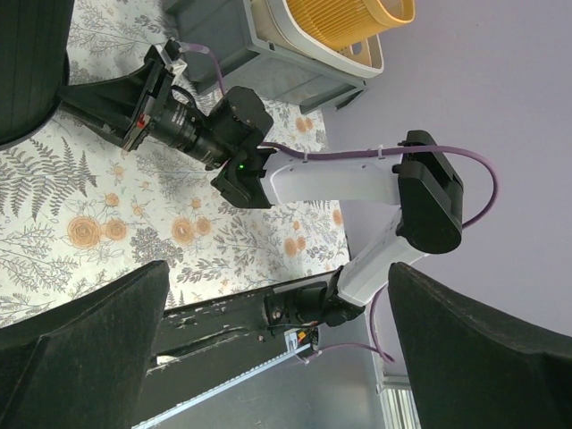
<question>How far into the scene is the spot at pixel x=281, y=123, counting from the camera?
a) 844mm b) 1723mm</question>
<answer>a</answer>
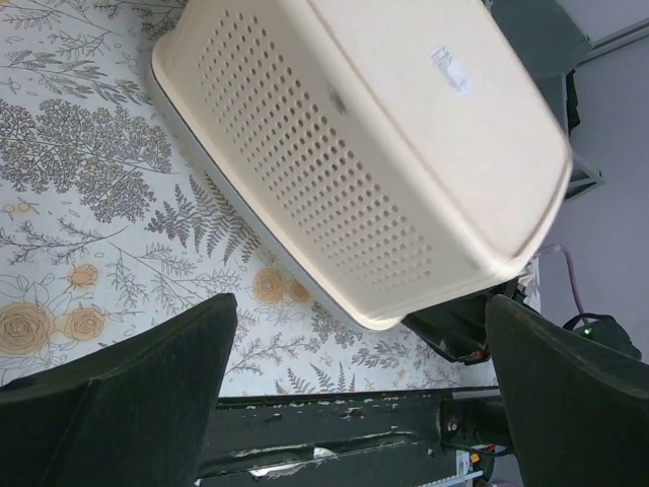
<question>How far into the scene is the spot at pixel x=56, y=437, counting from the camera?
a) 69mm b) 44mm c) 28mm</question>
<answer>a</answer>
